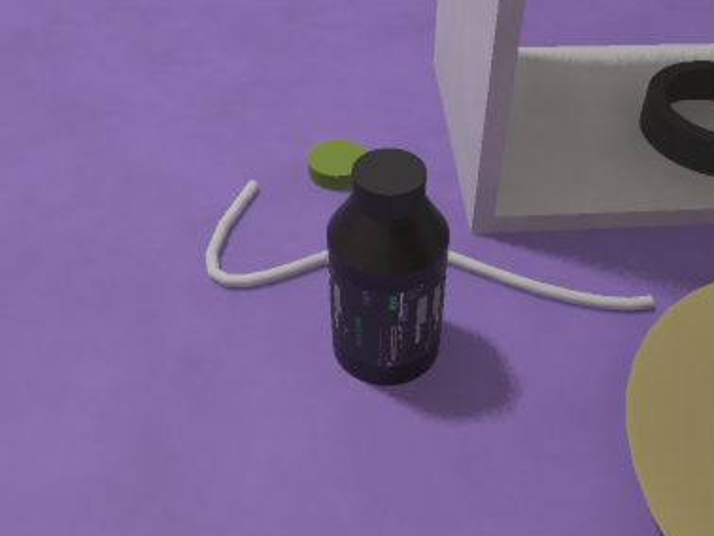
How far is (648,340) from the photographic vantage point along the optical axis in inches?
13.72

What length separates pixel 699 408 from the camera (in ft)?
1.12

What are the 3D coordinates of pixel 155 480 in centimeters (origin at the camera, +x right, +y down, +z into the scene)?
(-8.3, 8.8, 33.3)

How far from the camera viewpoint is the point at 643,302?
0.39 metres

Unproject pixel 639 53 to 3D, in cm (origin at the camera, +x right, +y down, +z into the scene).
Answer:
(20.9, -15.9, 55.0)

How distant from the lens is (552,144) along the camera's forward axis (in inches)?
18.64

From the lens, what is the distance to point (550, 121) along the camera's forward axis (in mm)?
491

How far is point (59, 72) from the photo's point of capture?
55.9 cm

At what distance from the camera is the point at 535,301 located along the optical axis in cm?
39.9

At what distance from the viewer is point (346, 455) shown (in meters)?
0.34

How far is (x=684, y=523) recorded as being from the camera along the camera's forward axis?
0.960ft
